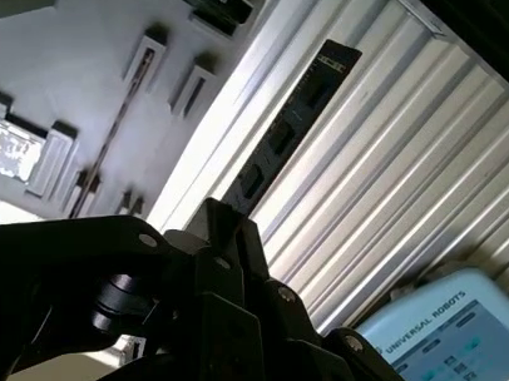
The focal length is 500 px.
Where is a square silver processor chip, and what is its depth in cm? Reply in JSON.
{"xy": [10, 148], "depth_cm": 33.7}
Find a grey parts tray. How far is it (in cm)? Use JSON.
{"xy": [53, 72], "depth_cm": 32.4}
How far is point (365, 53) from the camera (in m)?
0.34
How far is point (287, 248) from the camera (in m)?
0.41
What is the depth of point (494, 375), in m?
0.45
